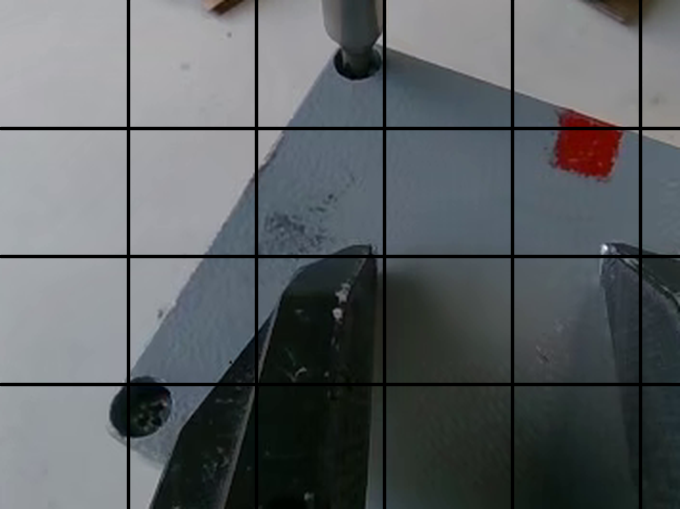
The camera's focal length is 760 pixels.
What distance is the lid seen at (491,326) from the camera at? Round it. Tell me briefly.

That's 0.10 m.

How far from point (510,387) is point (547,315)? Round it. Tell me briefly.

It's about 0.01 m.

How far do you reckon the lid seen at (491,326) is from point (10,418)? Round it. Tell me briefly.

Roughly 0.09 m.

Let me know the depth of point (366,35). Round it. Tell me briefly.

About 0.10 m.

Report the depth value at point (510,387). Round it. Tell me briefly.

The camera is 0.10 m from point (510,387).

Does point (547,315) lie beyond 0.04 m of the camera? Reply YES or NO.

YES

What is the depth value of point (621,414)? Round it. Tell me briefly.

Point (621,414) sits about 0.09 m away.

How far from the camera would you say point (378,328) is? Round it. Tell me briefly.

I'd estimate 0.10 m.

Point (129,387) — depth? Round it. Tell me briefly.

It's roughly 0.09 m from the lens.

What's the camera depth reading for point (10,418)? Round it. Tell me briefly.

Somewhere near 0.15 m.

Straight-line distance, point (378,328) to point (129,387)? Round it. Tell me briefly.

Close to 0.03 m.

